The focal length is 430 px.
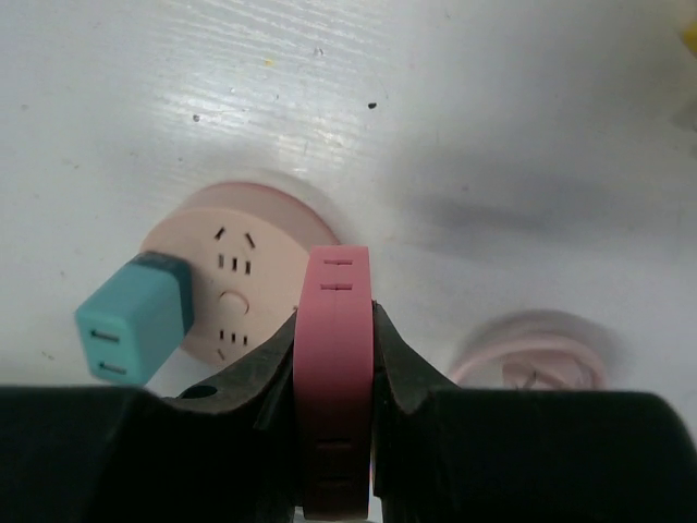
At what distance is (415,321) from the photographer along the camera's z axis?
0.23 metres

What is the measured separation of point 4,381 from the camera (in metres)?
0.32

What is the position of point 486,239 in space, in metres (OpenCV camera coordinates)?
(0.059, -0.009, 0.195)

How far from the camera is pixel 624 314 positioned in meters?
0.20

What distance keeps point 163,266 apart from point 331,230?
7.7cm

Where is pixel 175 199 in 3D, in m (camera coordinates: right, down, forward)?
(-0.090, -0.030, 0.212)

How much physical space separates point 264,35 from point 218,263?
9.6 centimetres

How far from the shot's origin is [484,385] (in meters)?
0.24

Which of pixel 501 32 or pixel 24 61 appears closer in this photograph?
pixel 501 32

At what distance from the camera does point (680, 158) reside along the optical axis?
0.16m

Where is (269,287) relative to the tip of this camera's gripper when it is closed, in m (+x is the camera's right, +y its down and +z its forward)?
(-0.034, -0.006, 0.045)

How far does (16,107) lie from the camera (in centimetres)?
20.1

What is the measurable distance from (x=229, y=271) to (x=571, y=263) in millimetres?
155

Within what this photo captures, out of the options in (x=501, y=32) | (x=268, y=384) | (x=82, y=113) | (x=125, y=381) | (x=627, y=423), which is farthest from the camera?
(x=82, y=113)

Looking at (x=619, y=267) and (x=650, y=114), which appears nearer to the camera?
(x=650, y=114)

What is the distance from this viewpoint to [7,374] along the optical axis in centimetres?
31.8

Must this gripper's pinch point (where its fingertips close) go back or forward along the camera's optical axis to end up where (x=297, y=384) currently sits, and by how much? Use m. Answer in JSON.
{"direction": "back", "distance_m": 0.063}

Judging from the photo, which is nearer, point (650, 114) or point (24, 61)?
point (650, 114)

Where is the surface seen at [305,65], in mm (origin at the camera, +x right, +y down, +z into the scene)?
(-21, -77, 169)

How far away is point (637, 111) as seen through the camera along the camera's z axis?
15.7cm

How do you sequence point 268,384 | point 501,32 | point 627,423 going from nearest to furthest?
point 627,423 → point 268,384 → point 501,32

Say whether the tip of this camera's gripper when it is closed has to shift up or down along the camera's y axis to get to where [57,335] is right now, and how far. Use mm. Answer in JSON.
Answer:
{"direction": "down", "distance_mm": 32}

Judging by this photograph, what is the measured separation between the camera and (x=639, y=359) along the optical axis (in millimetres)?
214

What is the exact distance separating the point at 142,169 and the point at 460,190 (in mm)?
151

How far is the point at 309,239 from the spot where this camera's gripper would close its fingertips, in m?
0.05

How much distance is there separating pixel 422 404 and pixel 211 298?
18.6 cm

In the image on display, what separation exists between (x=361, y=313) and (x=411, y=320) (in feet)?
0.43
